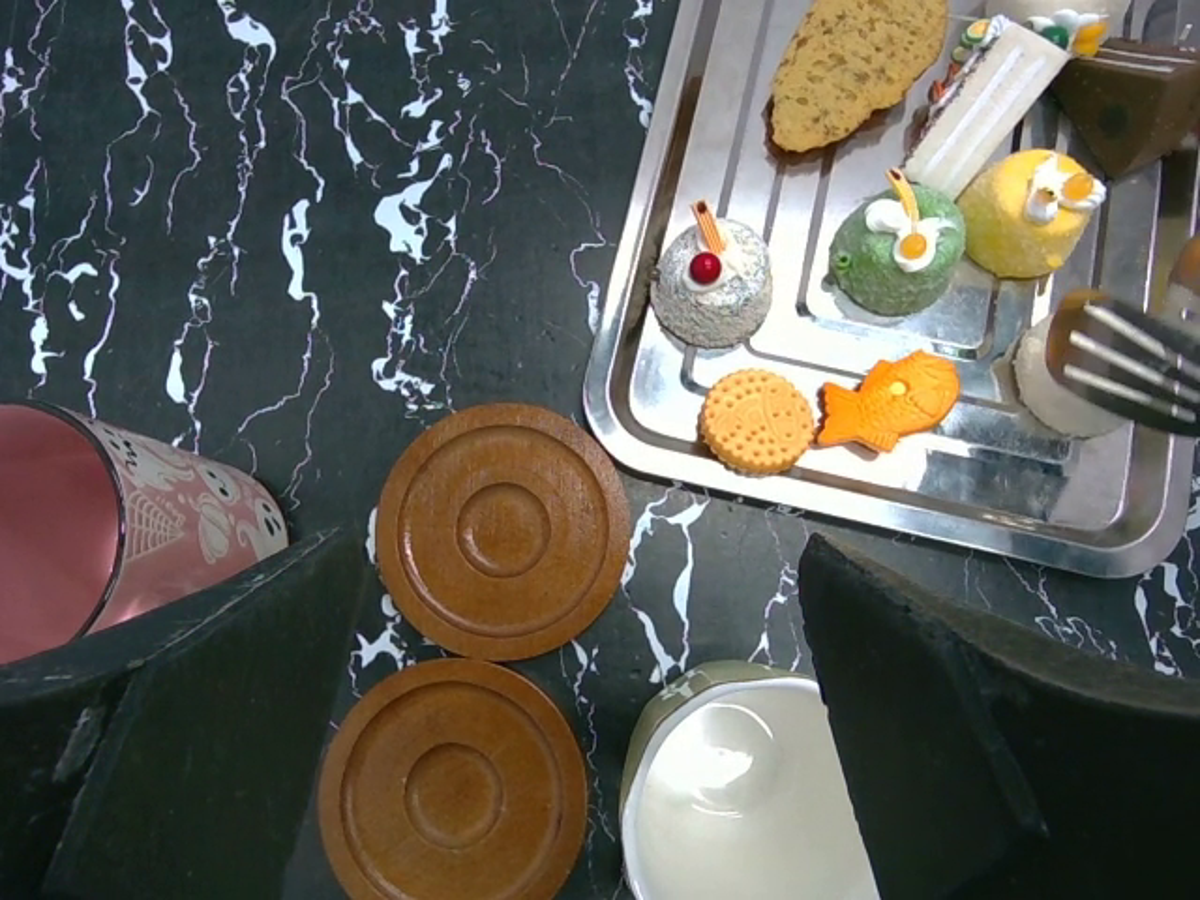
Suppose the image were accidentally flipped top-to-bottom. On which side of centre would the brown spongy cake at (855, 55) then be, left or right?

right

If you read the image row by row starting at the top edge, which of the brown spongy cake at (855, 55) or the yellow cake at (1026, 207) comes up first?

the brown spongy cake

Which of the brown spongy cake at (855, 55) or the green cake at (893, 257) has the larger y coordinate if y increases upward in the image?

the brown spongy cake

